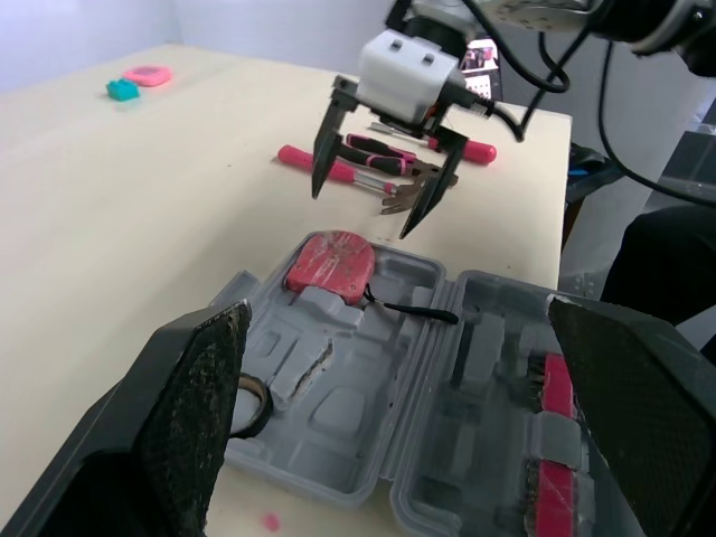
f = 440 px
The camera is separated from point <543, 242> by 40 cm.
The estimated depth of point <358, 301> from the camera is 31 cm.
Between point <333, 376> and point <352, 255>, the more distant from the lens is point <352, 255>.
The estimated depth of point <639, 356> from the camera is 7 cm.
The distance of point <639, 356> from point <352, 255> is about 27 cm.
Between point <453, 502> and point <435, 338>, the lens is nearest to point <453, 502>.
